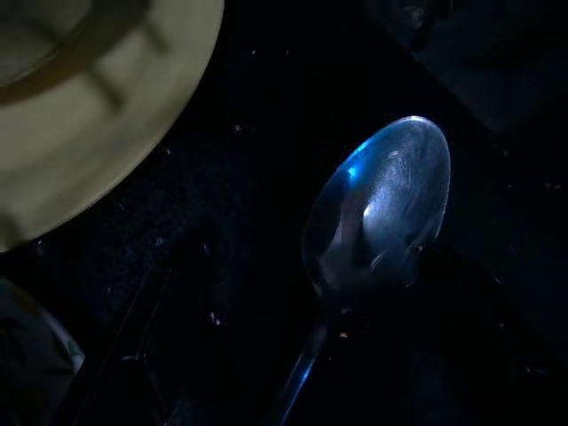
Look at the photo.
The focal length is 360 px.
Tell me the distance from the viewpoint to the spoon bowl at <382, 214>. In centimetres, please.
Around 11 centimeters.
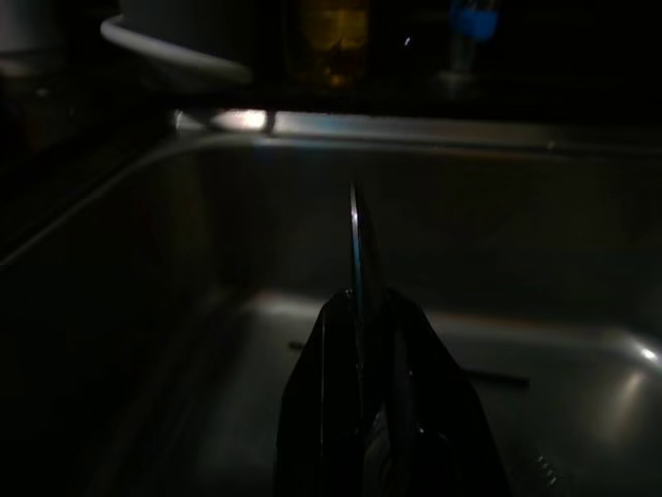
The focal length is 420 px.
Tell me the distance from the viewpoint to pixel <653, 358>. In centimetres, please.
Around 37 centimeters.
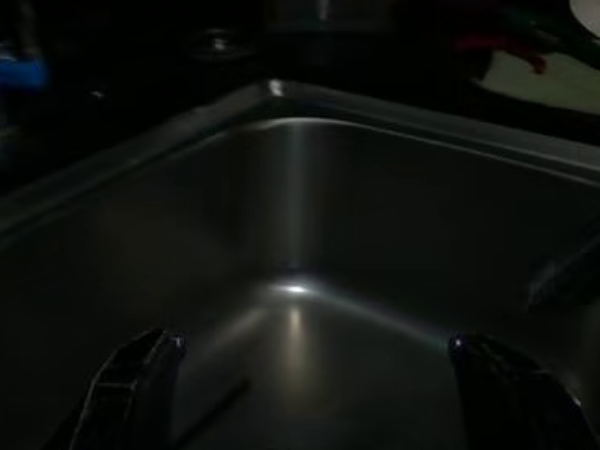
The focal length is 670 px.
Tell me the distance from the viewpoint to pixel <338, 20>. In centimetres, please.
Around 72 centimeters.
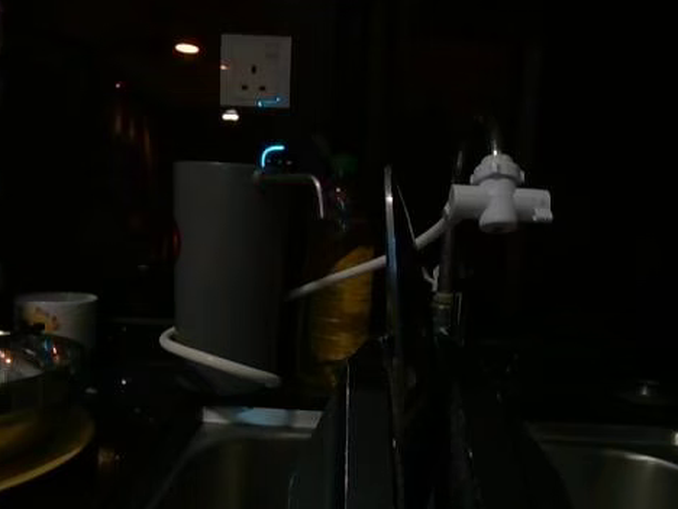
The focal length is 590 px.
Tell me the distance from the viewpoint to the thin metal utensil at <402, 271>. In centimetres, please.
Around 9 centimeters.
